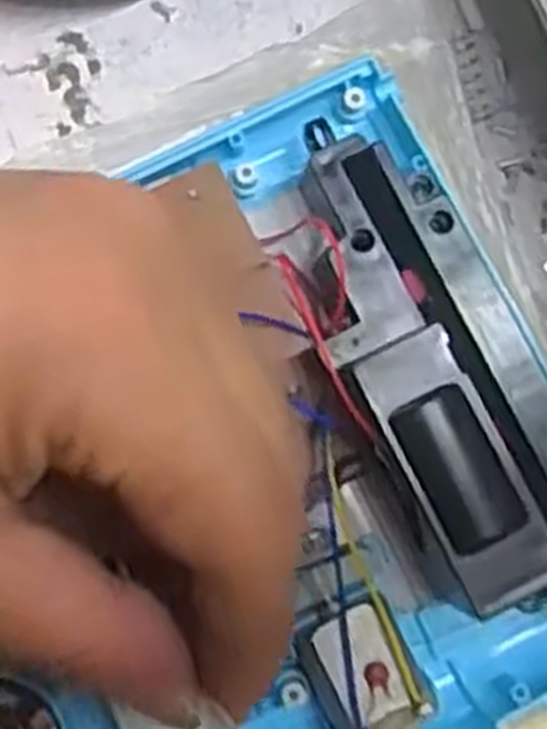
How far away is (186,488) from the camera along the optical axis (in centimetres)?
16.5

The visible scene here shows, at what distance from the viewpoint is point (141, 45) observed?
27.8 centimetres

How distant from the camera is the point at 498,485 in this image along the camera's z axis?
20.5cm

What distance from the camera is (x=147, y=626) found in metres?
0.190

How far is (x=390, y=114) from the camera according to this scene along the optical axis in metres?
0.241

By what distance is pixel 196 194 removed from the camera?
23.6 cm

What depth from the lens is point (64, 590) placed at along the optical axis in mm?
182

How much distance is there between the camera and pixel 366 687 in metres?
0.221

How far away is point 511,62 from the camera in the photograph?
0.280 metres
